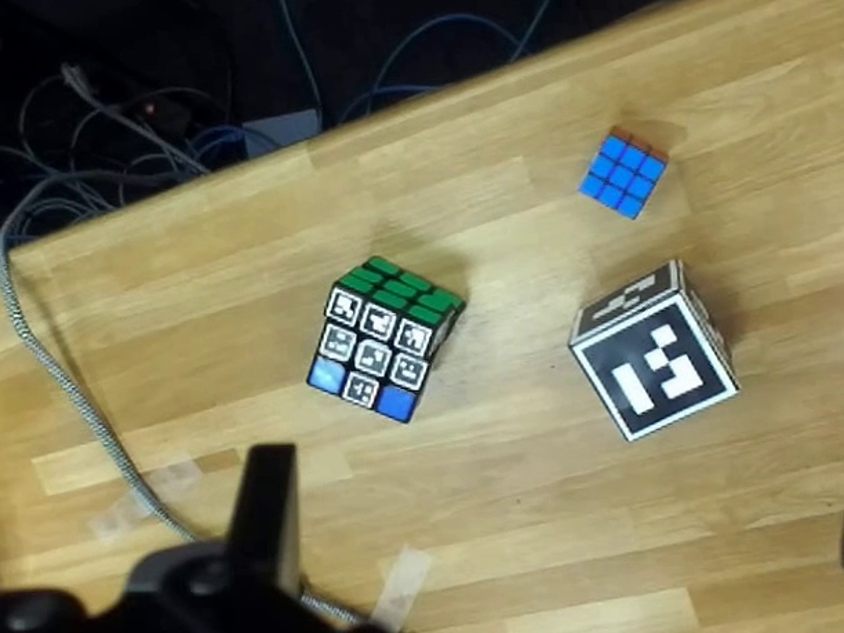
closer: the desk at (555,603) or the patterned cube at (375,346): the patterned cube
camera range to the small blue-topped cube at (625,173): 0.464 meters
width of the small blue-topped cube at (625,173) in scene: 0.031 meters
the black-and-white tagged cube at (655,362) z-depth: 0.463 meters
